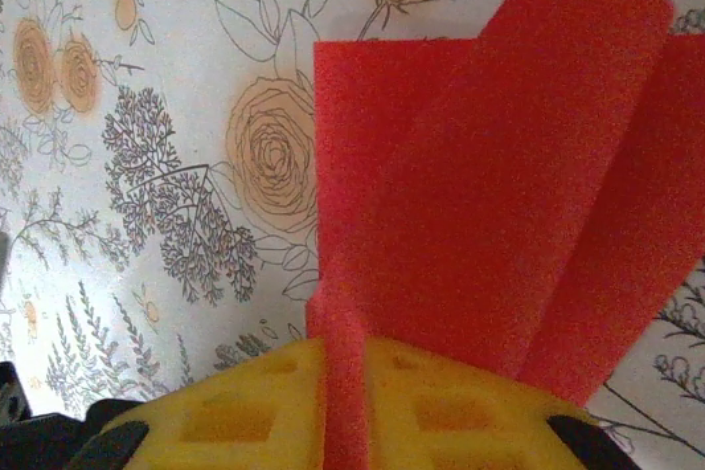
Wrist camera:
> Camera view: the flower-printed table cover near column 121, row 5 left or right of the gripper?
Left
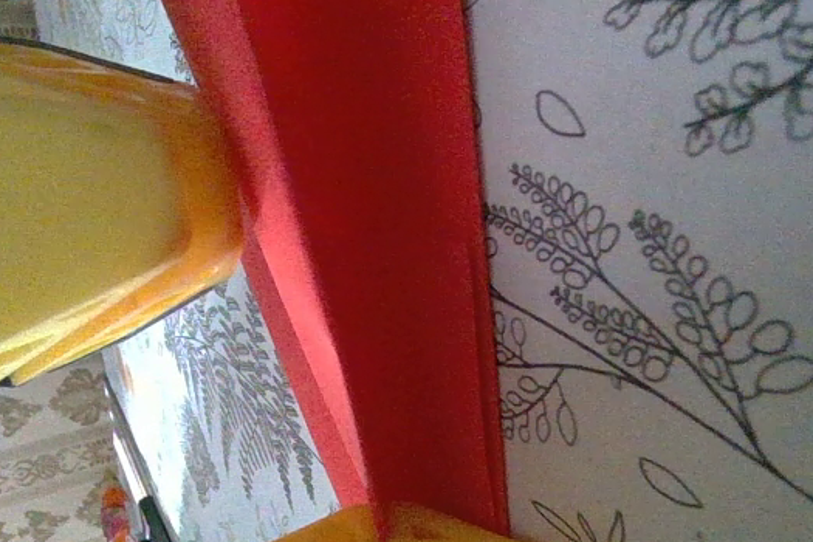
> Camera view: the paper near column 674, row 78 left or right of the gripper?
Right
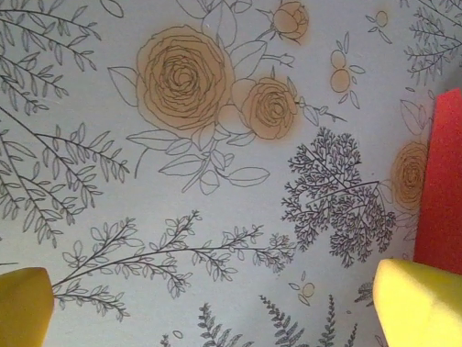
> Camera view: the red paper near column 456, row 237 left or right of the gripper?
Right
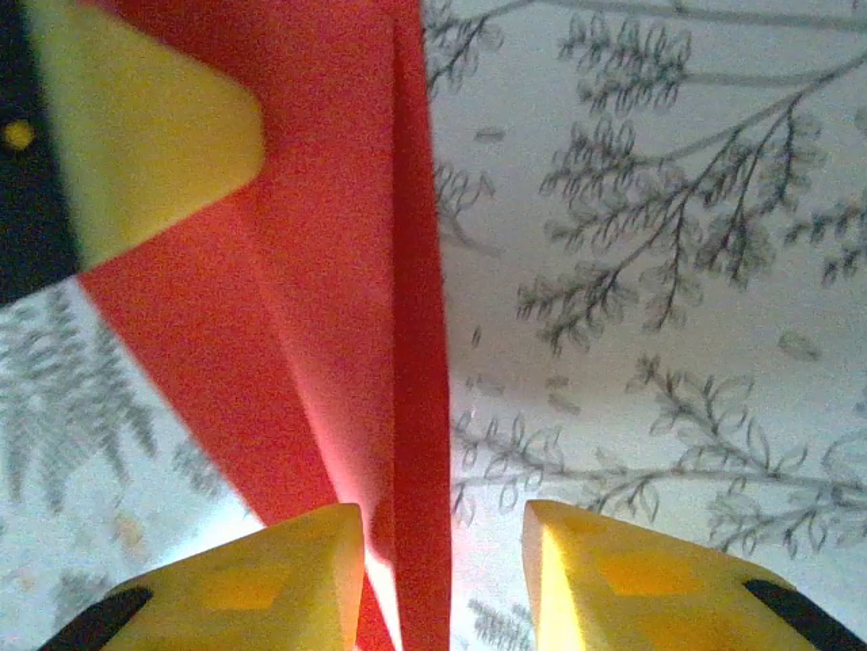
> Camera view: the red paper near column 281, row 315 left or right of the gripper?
Left
